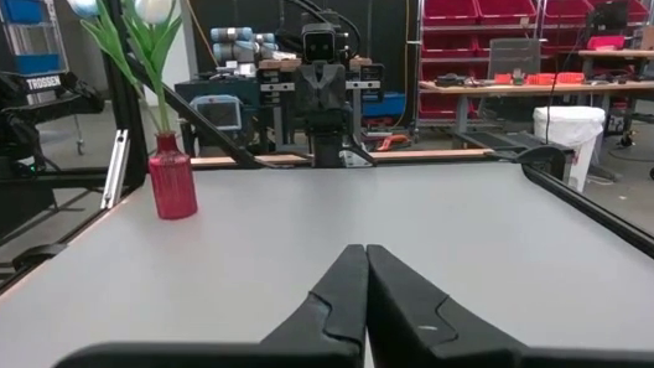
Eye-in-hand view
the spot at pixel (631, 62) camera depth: 348 cm.
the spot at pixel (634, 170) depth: 341 cm.
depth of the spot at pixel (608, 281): 40 cm.
